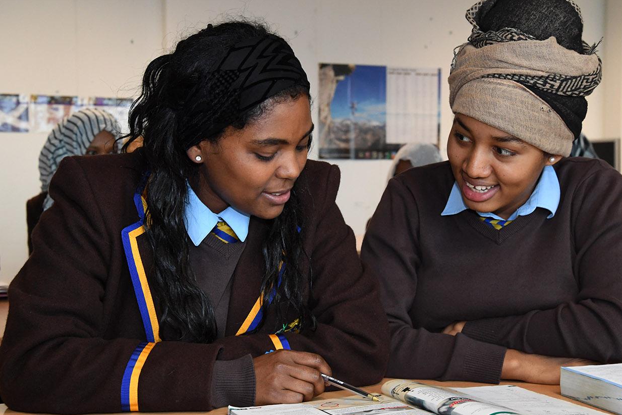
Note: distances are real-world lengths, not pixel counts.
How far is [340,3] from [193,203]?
480 cm

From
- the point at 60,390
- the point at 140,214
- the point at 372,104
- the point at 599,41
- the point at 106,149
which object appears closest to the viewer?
the point at 60,390

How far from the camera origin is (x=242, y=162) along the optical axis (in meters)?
1.30

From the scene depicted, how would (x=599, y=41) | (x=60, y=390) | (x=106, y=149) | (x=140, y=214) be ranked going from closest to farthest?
(x=60, y=390) < (x=140, y=214) < (x=599, y=41) < (x=106, y=149)

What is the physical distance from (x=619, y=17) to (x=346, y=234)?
233 inches

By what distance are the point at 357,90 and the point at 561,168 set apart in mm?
4448

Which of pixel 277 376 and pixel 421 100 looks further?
pixel 421 100

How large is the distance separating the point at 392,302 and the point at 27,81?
444 centimetres

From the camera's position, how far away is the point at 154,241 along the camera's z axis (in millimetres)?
1333

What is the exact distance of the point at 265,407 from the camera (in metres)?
1.09

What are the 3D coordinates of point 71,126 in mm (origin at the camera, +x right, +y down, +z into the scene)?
(-1270, -426, 3789)

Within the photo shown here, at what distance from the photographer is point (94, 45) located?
17.6 feet

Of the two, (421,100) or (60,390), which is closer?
(60,390)

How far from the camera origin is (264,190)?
4.36 ft

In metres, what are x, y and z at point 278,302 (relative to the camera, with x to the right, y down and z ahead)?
(-0.06, 0.19, 1.42)

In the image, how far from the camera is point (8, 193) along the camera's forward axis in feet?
17.0

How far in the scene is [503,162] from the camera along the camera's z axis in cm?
146

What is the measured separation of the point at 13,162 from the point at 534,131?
4562 mm

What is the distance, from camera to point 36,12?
5.23m

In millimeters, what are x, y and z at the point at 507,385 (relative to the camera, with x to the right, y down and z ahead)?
(353, 320, 1258)

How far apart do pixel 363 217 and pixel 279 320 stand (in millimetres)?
4625

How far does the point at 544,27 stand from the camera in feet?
4.70

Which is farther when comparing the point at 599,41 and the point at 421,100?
the point at 421,100
